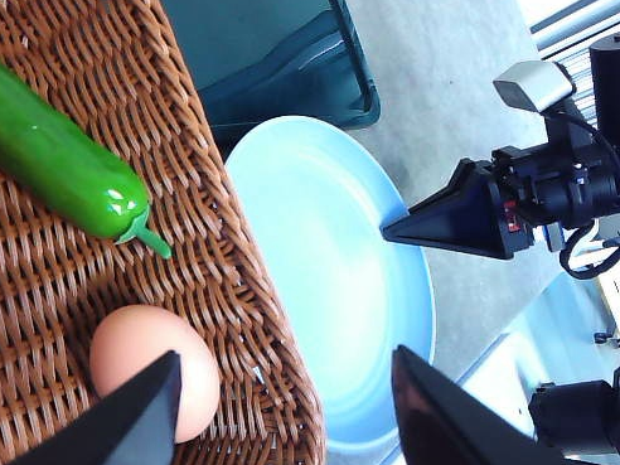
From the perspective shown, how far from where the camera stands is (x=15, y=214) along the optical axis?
23.2 centimetres

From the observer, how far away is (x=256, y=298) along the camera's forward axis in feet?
0.82

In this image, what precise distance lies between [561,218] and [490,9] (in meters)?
0.55

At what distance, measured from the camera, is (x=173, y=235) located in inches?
9.94

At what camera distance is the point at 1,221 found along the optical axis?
0.746ft

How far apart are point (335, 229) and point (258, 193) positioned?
0.234ft

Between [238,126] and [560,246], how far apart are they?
0.22 meters

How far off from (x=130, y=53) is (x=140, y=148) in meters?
0.04

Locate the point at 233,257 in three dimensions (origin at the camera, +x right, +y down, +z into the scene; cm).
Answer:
(-3.3, 1.1, 24.9)

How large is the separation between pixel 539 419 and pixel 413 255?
8.94 inches

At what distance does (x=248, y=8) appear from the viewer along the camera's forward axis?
394 millimetres

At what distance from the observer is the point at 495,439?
0.09 m

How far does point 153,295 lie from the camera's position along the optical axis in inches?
10.10

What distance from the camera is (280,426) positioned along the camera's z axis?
249 millimetres

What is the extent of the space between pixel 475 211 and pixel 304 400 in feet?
0.66

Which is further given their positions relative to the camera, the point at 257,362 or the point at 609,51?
the point at 609,51

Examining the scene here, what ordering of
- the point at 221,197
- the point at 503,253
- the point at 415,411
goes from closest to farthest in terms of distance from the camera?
the point at 415,411 < the point at 221,197 < the point at 503,253

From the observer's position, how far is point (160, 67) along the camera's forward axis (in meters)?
0.24

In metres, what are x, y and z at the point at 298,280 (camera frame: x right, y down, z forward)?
(-0.007, 0.030, 0.355)

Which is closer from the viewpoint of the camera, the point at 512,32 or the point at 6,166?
the point at 6,166

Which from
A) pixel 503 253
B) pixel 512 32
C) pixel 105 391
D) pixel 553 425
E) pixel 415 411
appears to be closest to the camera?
pixel 415 411

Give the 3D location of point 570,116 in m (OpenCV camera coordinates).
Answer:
(0.156, -0.070, 0.349)

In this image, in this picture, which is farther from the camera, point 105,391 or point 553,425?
point 553,425
